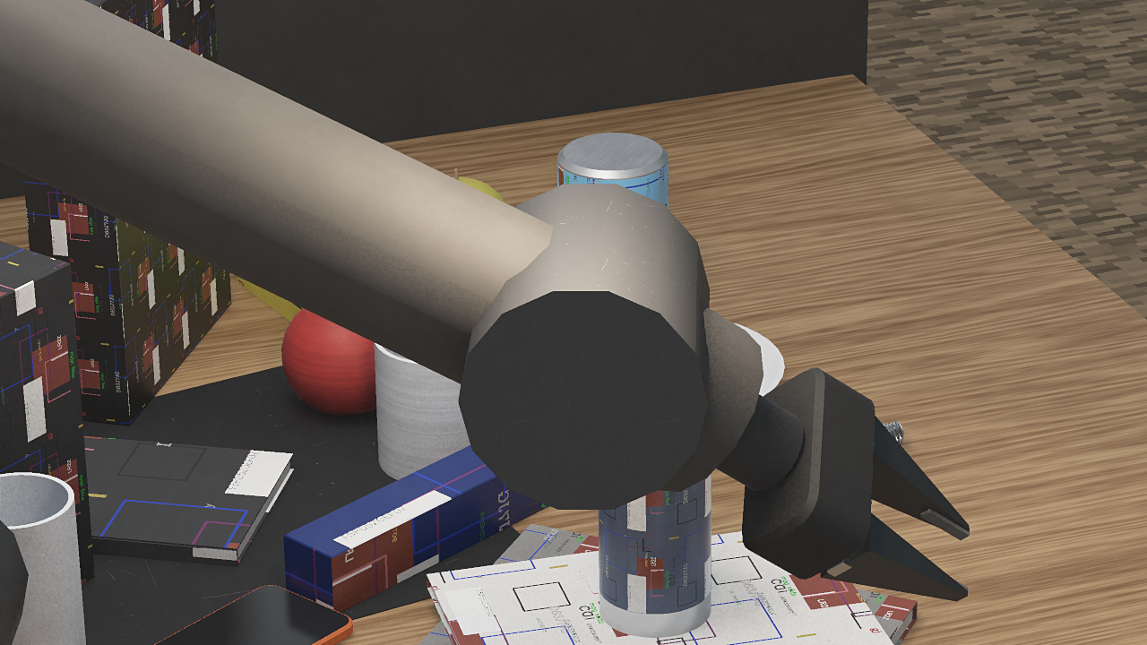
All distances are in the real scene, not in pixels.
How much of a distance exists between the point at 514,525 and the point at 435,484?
0.210 ft

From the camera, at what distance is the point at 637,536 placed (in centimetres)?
197.6

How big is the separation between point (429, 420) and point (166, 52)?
0.596m

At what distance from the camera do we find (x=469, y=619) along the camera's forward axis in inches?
79.62

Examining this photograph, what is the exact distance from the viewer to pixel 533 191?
2627mm

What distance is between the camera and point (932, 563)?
1.732 meters

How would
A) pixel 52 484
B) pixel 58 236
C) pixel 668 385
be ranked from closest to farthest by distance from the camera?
pixel 668 385
pixel 52 484
pixel 58 236

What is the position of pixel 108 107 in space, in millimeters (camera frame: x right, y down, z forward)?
(-207, -96, 1613)

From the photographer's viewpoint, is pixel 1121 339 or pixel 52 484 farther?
pixel 1121 339

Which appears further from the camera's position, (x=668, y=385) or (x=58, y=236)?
(x=58, y=236)

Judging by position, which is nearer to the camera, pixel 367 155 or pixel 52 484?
pixel 367 155

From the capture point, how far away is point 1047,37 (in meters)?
4.807

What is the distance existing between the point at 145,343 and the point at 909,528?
1.658 ft

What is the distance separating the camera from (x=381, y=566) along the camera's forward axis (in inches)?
82.21

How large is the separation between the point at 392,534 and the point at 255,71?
656mm

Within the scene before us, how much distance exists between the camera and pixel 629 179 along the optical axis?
2.377 m

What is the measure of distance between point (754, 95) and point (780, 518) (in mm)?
1144

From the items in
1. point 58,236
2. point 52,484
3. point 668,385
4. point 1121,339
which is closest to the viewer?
point 668,385

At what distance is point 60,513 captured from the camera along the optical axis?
6.415 feet

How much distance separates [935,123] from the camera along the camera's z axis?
453.9 cm

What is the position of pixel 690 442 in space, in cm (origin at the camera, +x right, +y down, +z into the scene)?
(5.2, 5.3, 160.2)

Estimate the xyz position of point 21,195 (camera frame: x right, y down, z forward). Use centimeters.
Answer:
(-40.1, -9.2, 262.9)

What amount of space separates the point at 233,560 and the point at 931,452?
1.454 feet
